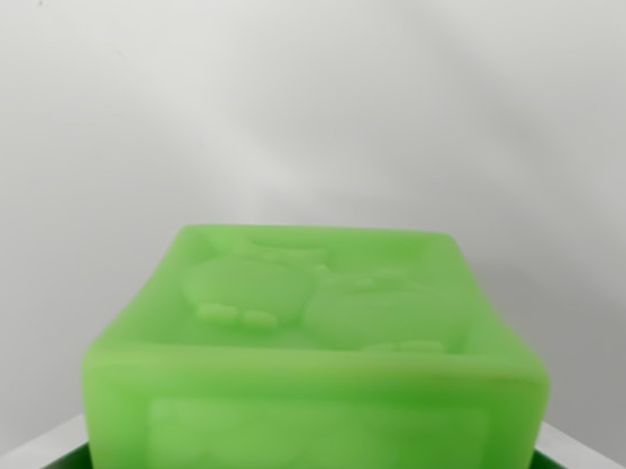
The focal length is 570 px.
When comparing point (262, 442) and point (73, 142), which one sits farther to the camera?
point (73, 142)

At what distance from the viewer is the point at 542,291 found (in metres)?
0.18

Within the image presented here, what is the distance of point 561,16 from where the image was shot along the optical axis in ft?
0.51

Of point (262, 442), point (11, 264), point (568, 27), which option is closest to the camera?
point (262, 442)

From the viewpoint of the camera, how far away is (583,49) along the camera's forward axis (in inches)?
6.20

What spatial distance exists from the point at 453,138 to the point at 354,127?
29 mm

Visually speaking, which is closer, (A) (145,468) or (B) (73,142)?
(A) (145,468)

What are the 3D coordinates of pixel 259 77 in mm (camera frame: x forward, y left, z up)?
(161, 15, 44)

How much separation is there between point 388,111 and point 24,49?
10.2cm

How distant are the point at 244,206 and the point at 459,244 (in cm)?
6.6

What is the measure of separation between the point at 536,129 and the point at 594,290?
5.5cm

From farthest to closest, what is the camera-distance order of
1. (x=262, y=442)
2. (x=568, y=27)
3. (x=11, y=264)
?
(x=11, y=264), (x=568, y=27), (x=262, y=442)

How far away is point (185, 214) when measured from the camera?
17.3 cm

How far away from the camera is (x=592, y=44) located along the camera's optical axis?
0.16m

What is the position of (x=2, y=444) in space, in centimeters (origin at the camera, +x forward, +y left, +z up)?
(19.7, 10.5, -7.1)

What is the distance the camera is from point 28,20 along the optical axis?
157mm

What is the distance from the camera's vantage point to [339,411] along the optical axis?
0.235 ft

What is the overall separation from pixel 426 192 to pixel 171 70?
81mm

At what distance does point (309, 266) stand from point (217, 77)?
3.42 inches

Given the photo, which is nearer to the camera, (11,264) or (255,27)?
(255,27)

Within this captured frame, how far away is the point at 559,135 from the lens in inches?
6.47

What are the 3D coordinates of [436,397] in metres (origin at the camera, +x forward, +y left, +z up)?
(0.070, -0.015, -0.020)

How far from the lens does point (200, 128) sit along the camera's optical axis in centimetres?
16.5
